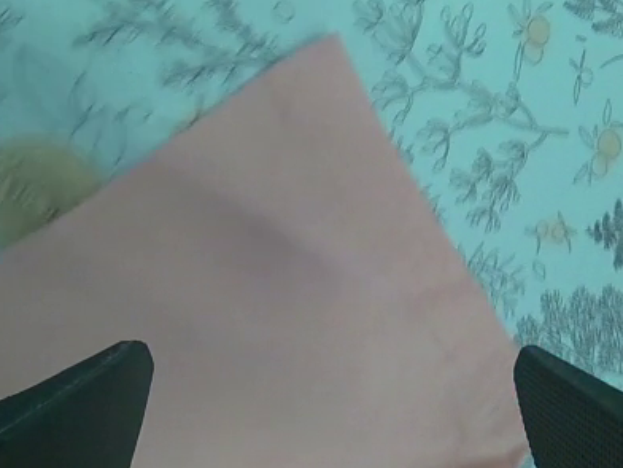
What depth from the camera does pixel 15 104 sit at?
18.7 cm

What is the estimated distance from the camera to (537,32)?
242mm

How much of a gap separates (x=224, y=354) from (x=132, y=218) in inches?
2.17

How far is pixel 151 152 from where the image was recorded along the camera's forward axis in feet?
0.660

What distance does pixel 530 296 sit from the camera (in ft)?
0.834

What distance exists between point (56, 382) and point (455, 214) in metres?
0.164

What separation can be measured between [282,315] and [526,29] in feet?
0.469

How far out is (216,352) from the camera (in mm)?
214

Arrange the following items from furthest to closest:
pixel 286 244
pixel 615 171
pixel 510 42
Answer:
pixel 615 171 → pixel 510 42 → pixel 286 244

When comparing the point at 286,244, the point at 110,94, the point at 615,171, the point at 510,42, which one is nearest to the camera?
the point at 110,94

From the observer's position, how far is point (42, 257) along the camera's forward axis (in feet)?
0.635

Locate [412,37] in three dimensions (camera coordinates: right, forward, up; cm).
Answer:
(3.6, 22.6, 6.9)

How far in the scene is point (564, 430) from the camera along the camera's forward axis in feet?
0.370

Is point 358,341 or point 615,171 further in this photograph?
point 615,171

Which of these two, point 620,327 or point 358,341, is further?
point 620,327

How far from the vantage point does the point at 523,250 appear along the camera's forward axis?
0.251 meters

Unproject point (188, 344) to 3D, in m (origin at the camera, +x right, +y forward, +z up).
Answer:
(-0.042, 0.210, -0.038)

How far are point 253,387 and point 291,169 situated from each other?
3.05 inches

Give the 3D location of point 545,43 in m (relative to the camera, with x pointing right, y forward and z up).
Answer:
(0.091, 0.244, 0.073)

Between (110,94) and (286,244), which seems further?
(286,244)

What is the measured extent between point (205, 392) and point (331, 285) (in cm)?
5.8

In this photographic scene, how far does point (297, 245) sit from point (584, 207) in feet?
0.414

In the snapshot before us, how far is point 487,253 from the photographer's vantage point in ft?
0.805
